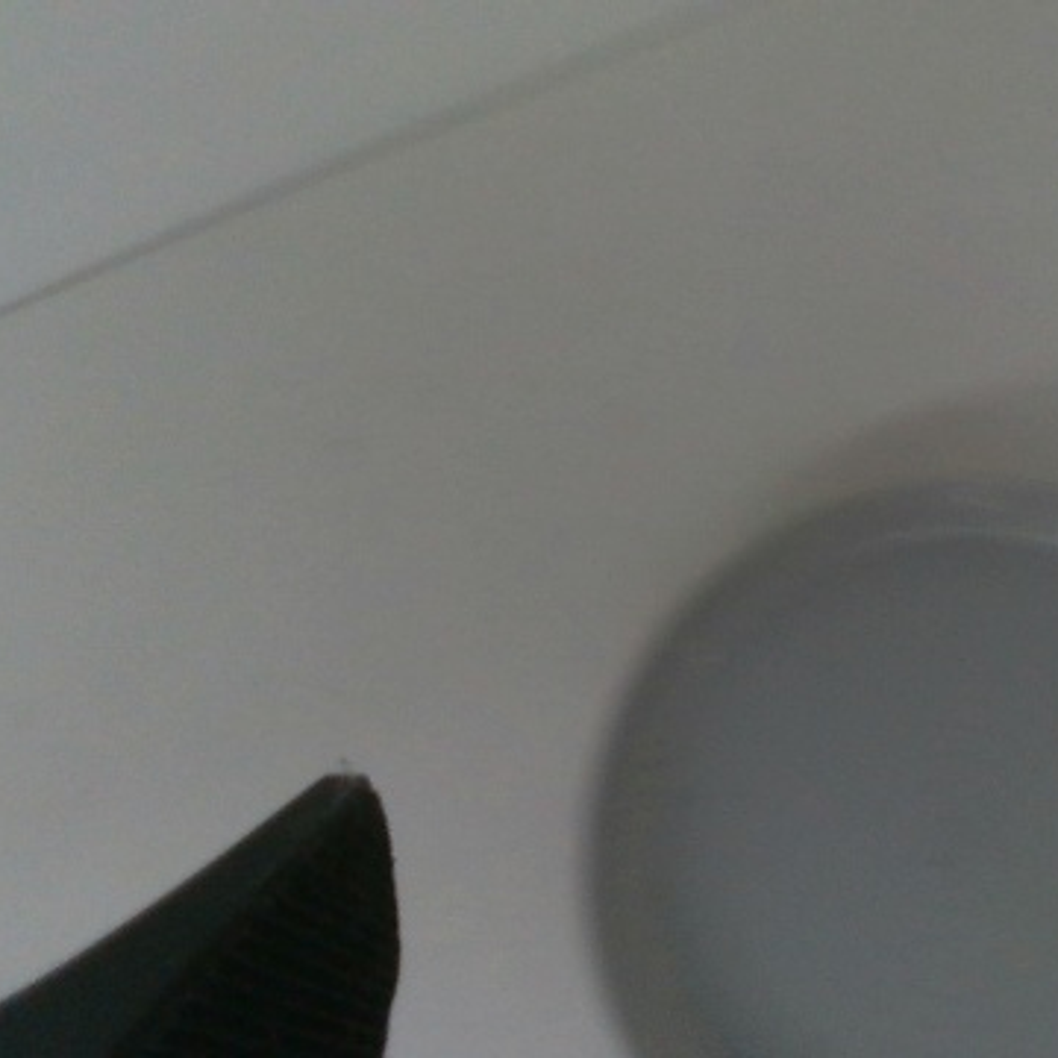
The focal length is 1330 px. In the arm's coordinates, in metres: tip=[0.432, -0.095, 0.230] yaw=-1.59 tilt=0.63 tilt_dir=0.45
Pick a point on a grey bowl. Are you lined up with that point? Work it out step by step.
Grey bowl: at (941, 783)
Where the gripper would land if lowered vertically: (1036, 826)
Gap right in the image ~ -0.023 m
Gap up in the image ~ 0.011 m
Image right, in the arm's axes = (cos(yaw), sin(yaw)) = (cos(-1.59), sin(-1.59)) = (-0.019, -1.000)
Image up, in the arm's axes = (-sin(yaw), cos(yaw)) = (1.000, -0.019)
Move = gap right * image right + gap up * image up = -0.023 * (-0.019, -1.000) + 0.011 * (1.000, -0.019) = (0.011, 0.023) m
Goal = tip + move = (0.432, -0.095) + (0.011, 0.023) = (0.443, -0.072) m
Length of the move = sqrt(0.011**2 + 0.023**2) = 0.025 m
Lined up (within 0.02 m)? 0.025 >= 0.02, so no
